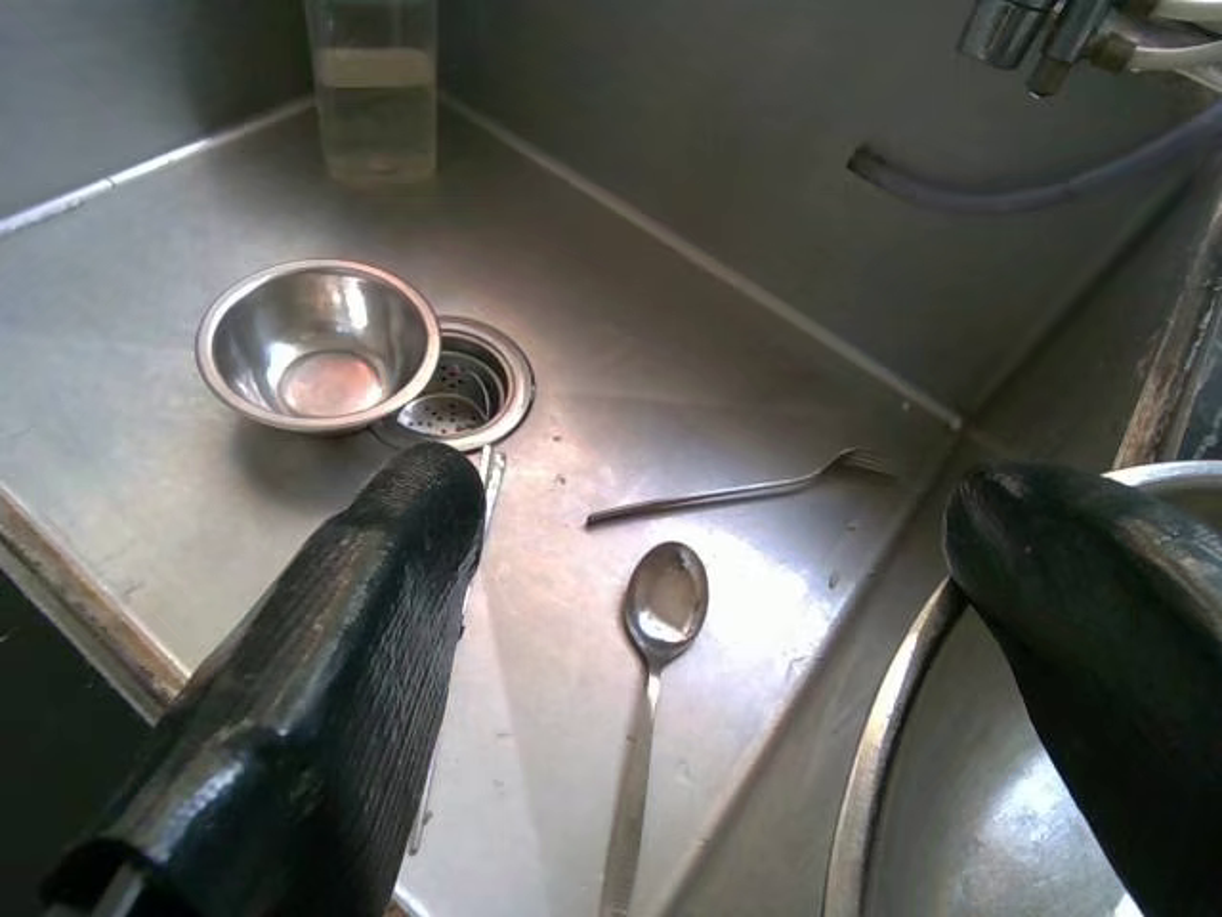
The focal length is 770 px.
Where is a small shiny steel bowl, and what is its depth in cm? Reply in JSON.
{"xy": [317, 346], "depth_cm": 43.9}
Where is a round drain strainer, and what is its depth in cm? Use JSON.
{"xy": [459, 379], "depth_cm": 46.3}
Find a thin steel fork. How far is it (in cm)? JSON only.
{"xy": [736, 490], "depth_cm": 43.6}
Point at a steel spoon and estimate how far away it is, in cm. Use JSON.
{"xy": [655, 650], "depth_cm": 37.3}
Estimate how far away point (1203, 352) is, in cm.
19.7
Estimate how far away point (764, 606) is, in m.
0.397
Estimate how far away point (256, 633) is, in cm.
6.0
